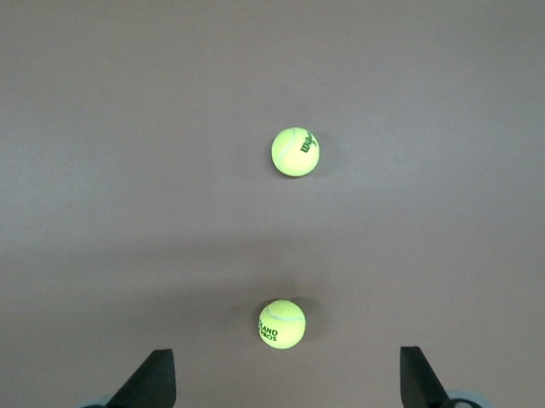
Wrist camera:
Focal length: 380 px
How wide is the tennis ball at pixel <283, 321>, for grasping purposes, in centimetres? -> It measures about 6.4 cm.
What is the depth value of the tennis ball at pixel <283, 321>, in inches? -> I'd say 20.8 in.
